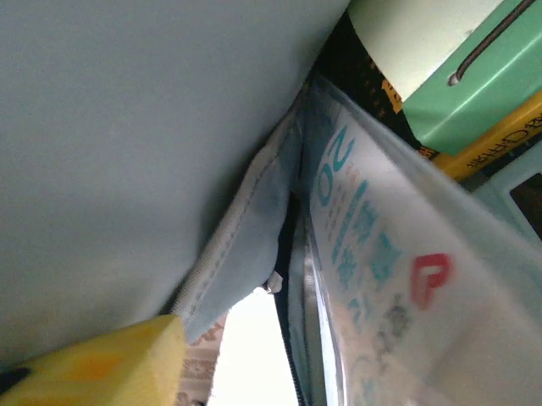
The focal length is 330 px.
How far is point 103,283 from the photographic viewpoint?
0.077 meters

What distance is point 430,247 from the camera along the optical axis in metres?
0.066

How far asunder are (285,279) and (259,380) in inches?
8.69

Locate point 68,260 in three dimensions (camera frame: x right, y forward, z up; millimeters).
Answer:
(-42, 67, -12)

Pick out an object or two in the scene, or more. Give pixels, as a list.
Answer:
- green book [474, 93]
- clear printed pouch [382, 255]

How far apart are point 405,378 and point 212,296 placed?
0.062 m

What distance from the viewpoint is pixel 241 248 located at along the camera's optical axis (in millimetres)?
120

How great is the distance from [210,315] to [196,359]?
0.481 meters

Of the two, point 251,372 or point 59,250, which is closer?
point 59,250

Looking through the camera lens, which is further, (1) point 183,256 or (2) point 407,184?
(1) point 183,256

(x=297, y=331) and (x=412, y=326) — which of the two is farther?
(x=297, y=331)

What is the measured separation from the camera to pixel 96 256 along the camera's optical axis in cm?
7.2

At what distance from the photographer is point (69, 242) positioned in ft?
0.213

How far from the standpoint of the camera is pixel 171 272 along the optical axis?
9.5 cm

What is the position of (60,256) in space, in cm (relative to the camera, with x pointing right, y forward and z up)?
(-4.2, 6.5, -1.1)

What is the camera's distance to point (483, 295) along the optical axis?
53 mm

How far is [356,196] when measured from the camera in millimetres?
94

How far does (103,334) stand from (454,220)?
3.40 inches
